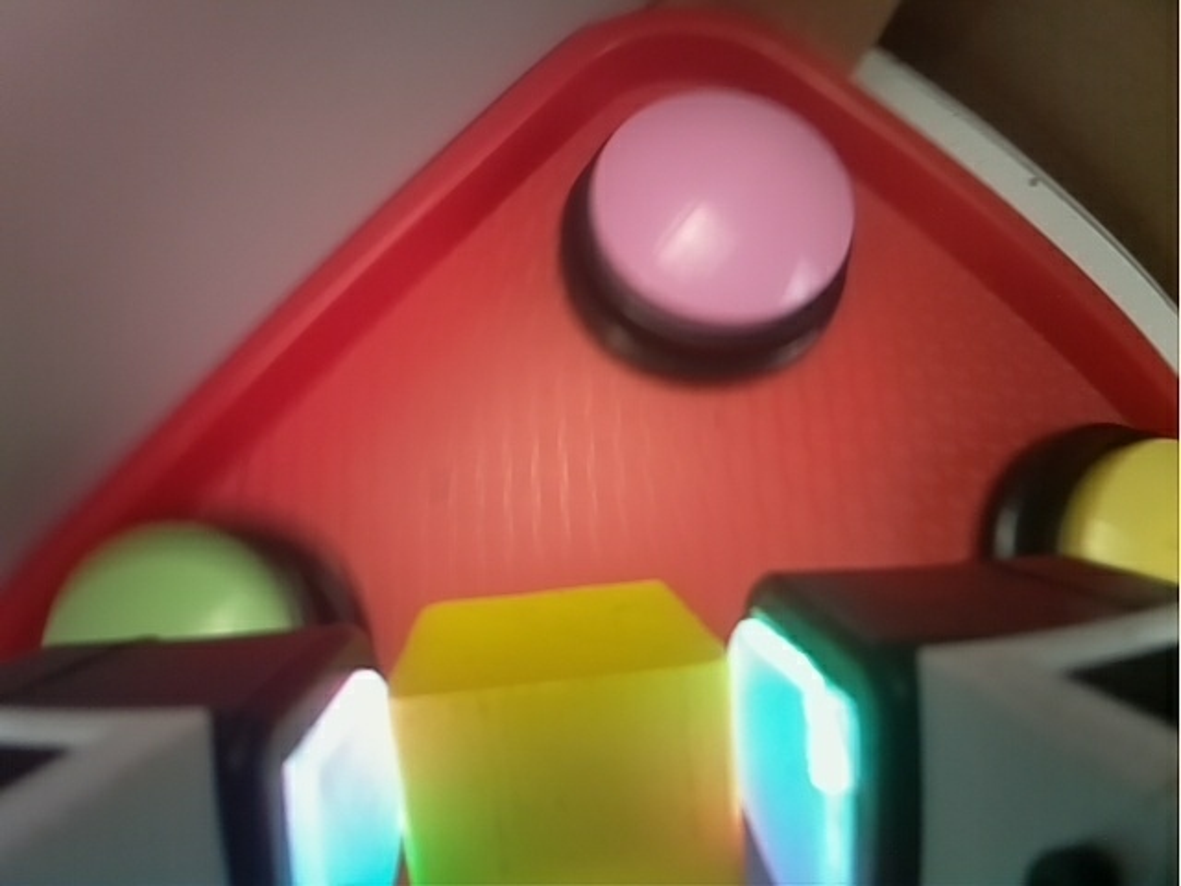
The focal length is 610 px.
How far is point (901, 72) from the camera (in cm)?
21.8
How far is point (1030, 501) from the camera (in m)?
0.170
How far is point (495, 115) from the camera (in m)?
0.196
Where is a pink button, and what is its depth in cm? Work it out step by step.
Position in the image: (720, 211)
Edges: (590, 177), (850, 242)
Apparent span = sqrt((850 - 590)**2 + (242 - 177)**2) = 268 px
Physical span ~ 7.4 cm
Depth = focal length * physical span / apparent span = 610 * 7.4 / 268 = 16.8 cm
